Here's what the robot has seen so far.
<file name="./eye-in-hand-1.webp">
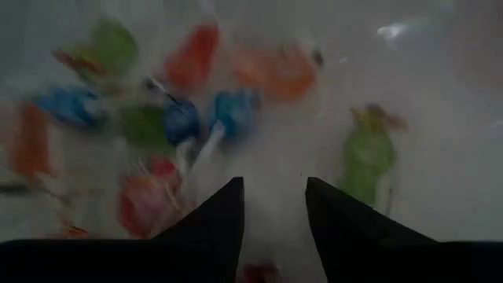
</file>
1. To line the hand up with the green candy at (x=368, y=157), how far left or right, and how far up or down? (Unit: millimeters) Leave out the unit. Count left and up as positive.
[-45, +5]
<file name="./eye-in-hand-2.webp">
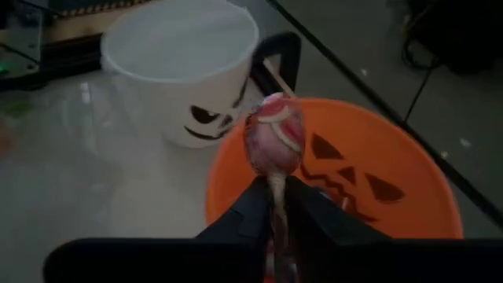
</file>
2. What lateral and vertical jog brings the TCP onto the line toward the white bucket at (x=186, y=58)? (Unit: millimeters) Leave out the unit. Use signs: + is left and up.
[+91, +42]
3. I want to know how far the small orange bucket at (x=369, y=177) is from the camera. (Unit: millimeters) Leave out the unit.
210
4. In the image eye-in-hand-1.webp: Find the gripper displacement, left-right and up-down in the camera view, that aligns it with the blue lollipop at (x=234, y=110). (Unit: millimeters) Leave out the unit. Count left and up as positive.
[+20, +25]
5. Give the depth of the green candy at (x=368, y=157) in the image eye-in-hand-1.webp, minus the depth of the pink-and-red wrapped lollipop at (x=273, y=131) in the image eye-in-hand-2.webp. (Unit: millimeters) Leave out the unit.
28
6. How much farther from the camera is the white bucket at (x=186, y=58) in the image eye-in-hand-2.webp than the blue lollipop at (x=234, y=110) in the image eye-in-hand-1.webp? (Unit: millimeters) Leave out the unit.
176
